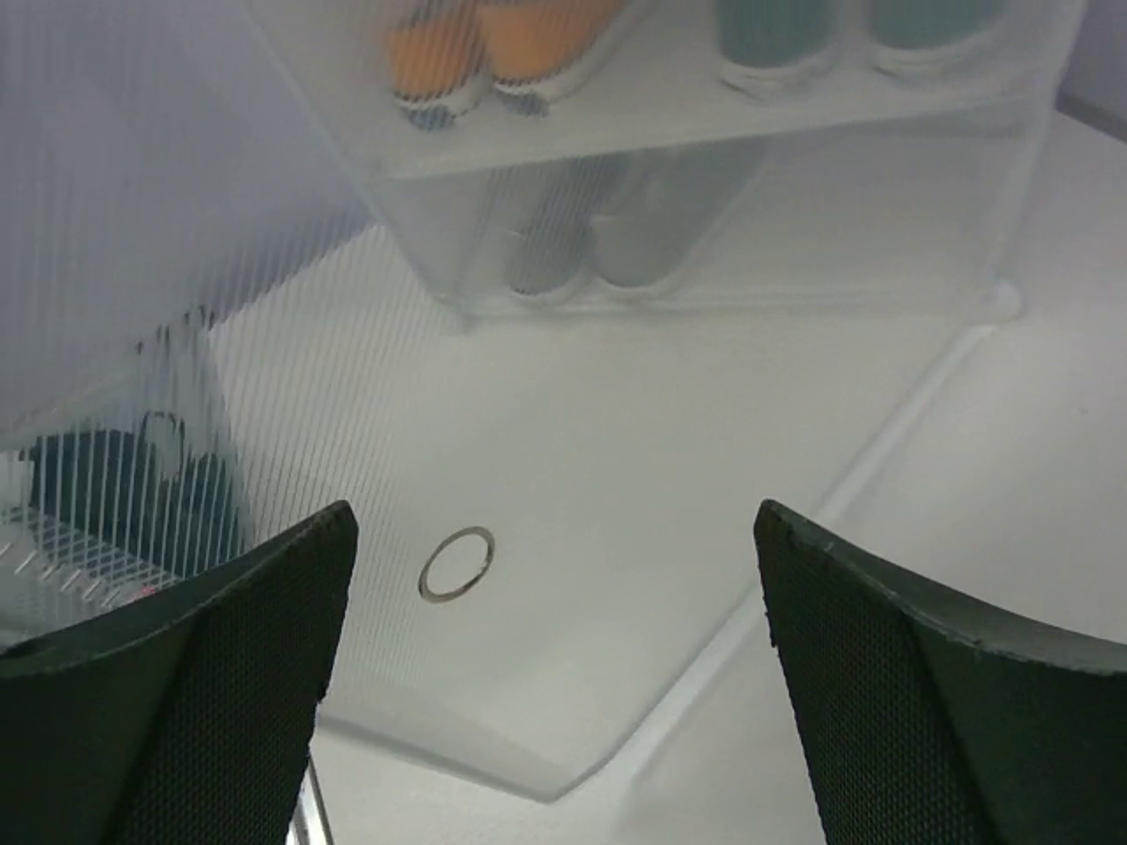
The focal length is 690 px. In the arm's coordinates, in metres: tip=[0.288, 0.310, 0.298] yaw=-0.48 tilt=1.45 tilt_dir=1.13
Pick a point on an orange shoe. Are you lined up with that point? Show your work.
Orange shoe: at (435, 53)
Spot straight below the gripper: (706, 730)
Error right in the image: about -0.107 m
Error up in the image: about 0.387 m
Image right, in the arm's axes = (cos(yaw), sin(yaw)) = (cos(-0.48), sin(-0.48)) = (0.887, -0.462)
Image up, in the arm's axes = (-sin(yaw), cos(yaw)) = (0.462, 0.887)
Move = error right * image right + error up * image up = -0.107 * (0.887, -0.462) + 0.387 * (0.462, 0.887) = (0.084, 0.393) m
New position = tip + move = (0.288, 0.310) + (0.084, 0.393) = (0.372, 0.703) m
Length of the move = sqrt(0.084^2 + 0.393^2) = 0.402 m
Lined up (within 0.02 m)? 0.402 >= 0.02, so no
